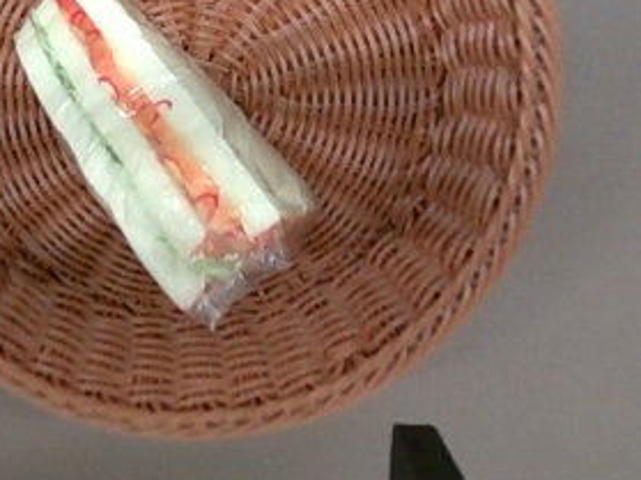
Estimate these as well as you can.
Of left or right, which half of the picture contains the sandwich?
Left.
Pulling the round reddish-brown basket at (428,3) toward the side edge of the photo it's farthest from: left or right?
Left.
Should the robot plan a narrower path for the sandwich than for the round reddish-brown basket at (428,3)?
Yes.
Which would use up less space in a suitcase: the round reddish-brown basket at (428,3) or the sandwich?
The sandwich.
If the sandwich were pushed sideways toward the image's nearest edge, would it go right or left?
Left.
